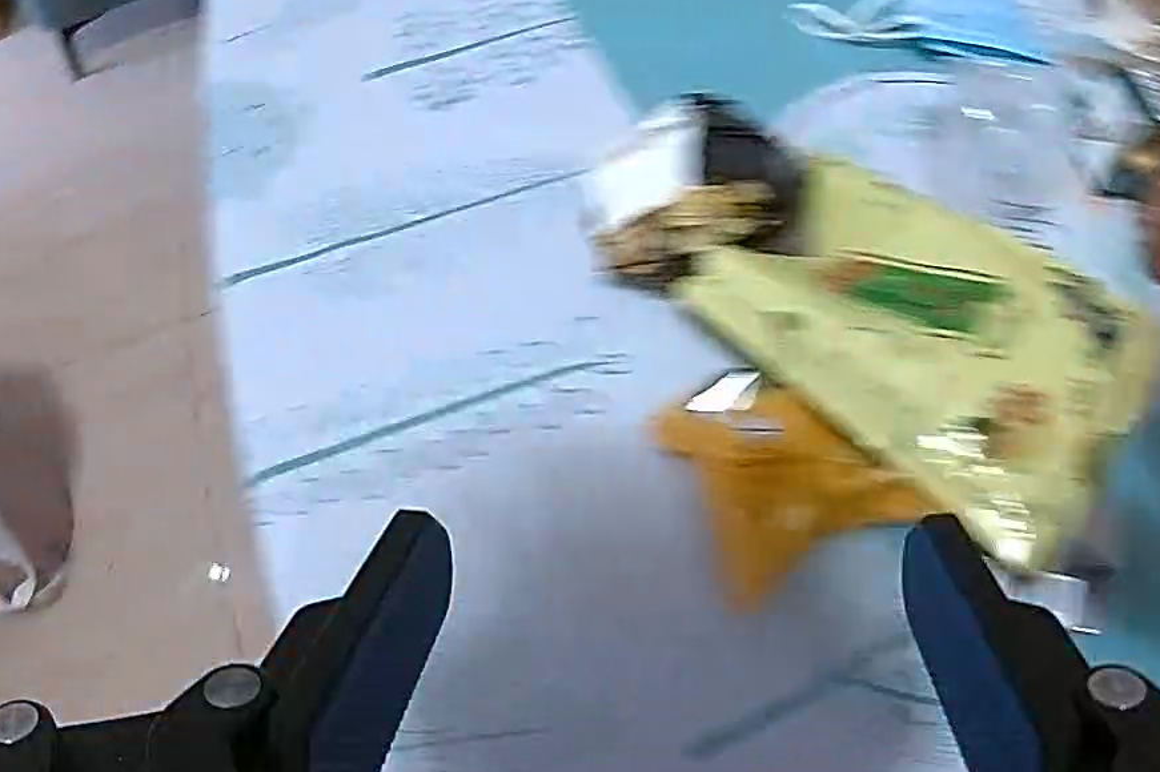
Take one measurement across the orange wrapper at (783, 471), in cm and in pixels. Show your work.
Real size ≈ 6.6 cm
Endpoints: (728, 372), (822, 541)
Apparent size = √((822 − 728)² + (541 − 372)²) = 193 px
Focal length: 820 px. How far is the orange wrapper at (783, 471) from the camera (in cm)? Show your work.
Depth = focal length × real size / apparent size = 820 × 6.6 / 193 = 28.0 cm
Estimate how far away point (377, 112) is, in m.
0.38
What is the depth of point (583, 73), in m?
0.41
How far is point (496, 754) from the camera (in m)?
0.22
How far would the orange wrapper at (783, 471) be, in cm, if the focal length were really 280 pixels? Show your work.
Depth = focal length × real size / apparent size = 280 × 6.6 / 193 = 9.6 cm
